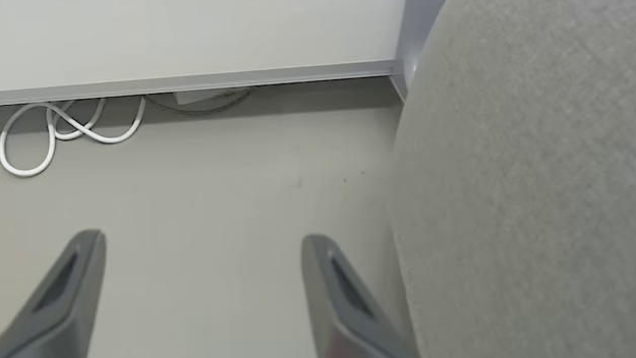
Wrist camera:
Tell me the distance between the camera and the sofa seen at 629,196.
0.163 m.
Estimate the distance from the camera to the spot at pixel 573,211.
0.181 m.
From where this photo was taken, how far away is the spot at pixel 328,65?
0.631 m.
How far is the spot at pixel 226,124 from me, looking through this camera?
0.667 m.
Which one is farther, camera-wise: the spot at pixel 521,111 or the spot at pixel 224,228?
The spot at pixel 224,228.
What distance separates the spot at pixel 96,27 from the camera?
0.540 m.
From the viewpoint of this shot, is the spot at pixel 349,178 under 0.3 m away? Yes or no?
No.
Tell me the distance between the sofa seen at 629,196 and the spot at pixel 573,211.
0.020 m.
